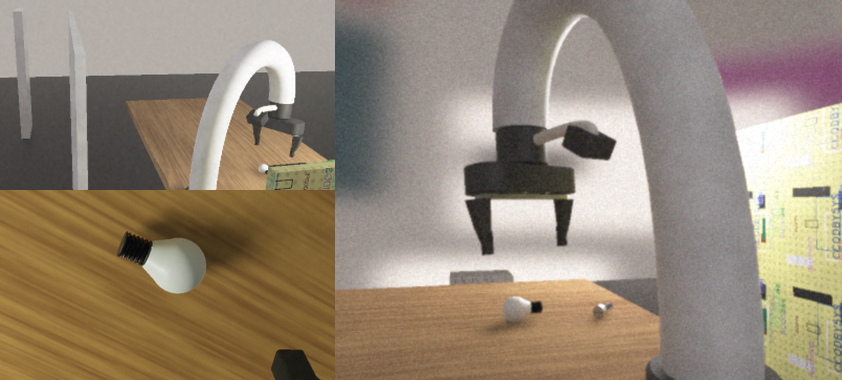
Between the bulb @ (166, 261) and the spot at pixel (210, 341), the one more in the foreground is the bulb @ (166, 261).
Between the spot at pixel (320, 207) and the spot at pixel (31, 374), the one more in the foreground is the spot at pixel (320, 207).
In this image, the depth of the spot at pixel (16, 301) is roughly 21 centimeters.
